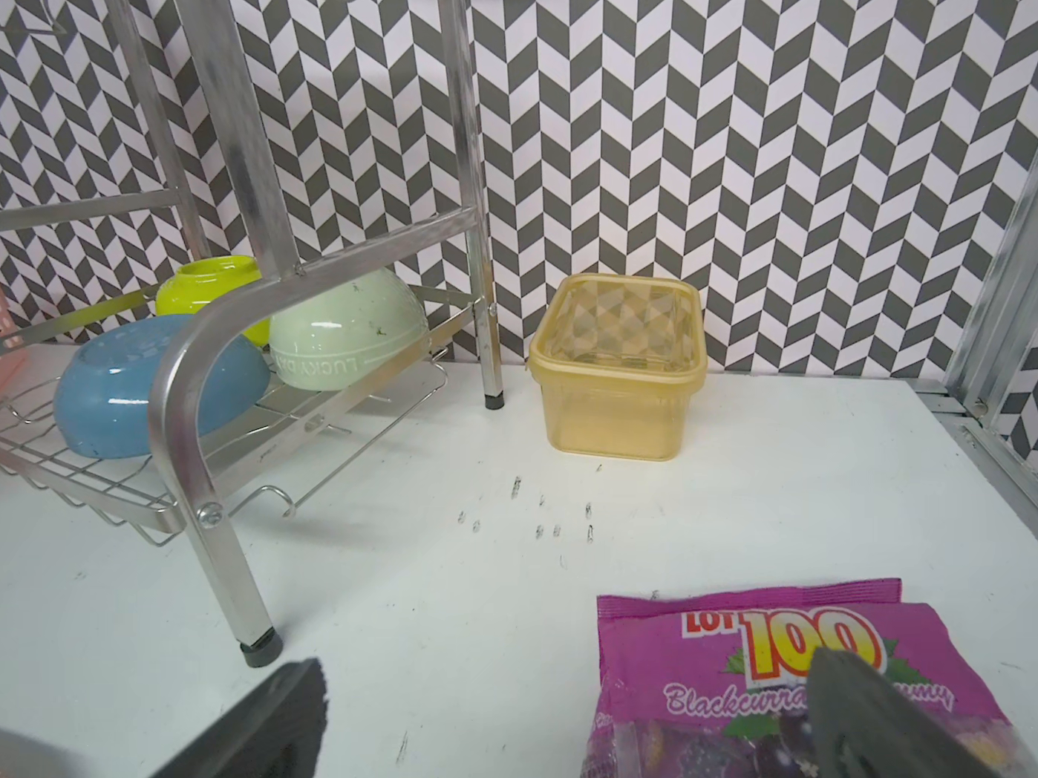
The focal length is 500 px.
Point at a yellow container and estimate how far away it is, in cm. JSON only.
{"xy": [595, 377], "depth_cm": 30.5}
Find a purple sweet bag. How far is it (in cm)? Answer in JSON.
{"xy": [699, 742], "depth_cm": 15.8}
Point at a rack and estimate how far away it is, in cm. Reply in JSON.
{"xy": [174, 491], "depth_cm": 19.5}
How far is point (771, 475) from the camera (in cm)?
33.5
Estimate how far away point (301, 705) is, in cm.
8.4
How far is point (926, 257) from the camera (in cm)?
39.7
